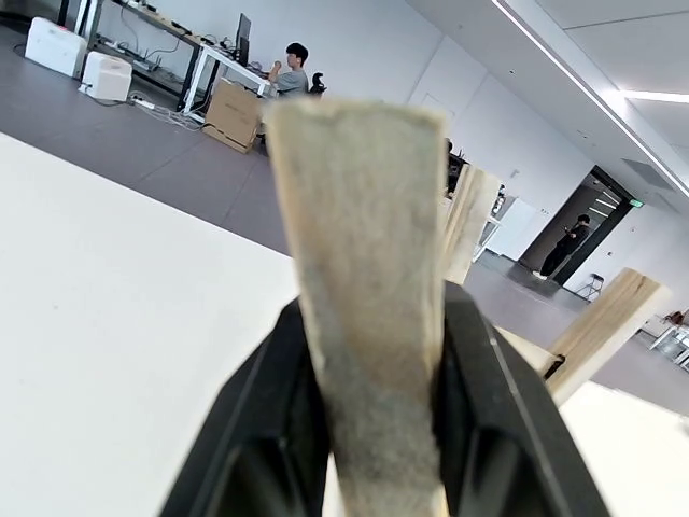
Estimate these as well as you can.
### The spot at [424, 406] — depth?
About 62mm from the camera.

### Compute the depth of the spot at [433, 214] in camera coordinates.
The spot at [433, 214] sits about 56mm away.

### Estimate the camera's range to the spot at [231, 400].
Close to 56mm.

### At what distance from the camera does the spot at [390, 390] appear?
61mm, roughly.

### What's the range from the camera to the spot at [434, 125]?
Its depth is about 54mm.

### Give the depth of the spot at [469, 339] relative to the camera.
Around 61mm.

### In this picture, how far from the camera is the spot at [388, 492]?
Approximately 69mm.

